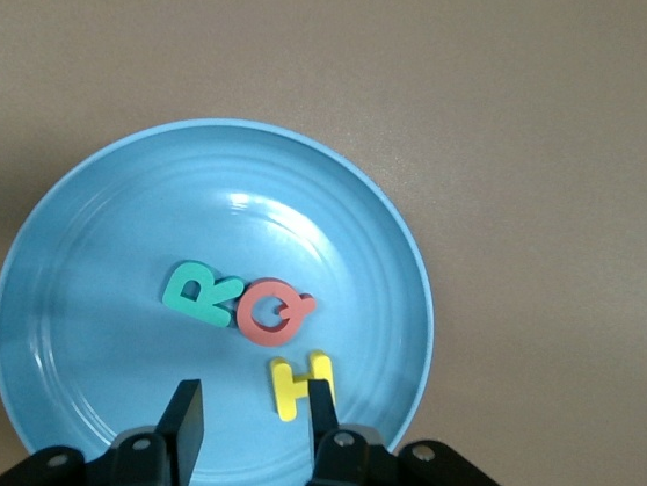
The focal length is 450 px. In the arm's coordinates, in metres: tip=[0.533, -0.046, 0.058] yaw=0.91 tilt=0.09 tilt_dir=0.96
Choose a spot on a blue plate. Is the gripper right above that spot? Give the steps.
Blue plate: pixel (60, 306)
Going straight down, the gripper lands at: (250, 346)
Error right in the image ≈ -0.087 m
Error up in the image ≈ 0.024 m
Image right, in the arm's axes = (cos(yaw), sin(yaw)) = (cos(0.91), sin(0.91)) = (0.614, 0.790)
Image up, in the arm's axes = (-sin(yaw), cos(yaw)) = (-0.790, 0.614)
Move = error right × image right + error up × image up = -0.087 × (0.614, 0.790) + 0.024 × (-0.790, 0.614) = (-0.072, -0.054) m
New position = tip + move = (0.533, -0.046) + (-0.072, -0.054) = (0.461, -0.100) m
Distance to move = √((-0.072)² + (-0.054)²) = 0.090 m
Lined up (within 0.02 m)? 0.090 ≥ 0.02, so no
